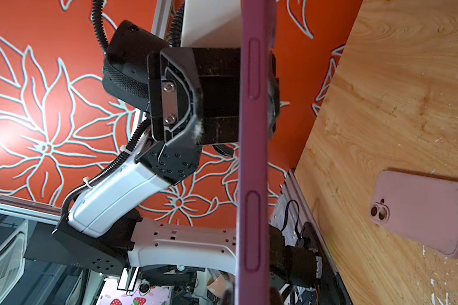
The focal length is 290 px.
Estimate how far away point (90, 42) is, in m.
0.673
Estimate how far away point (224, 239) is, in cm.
50.2
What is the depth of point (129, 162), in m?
0.356
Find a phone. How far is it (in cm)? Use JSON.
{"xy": [423, 208], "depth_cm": 34.5}
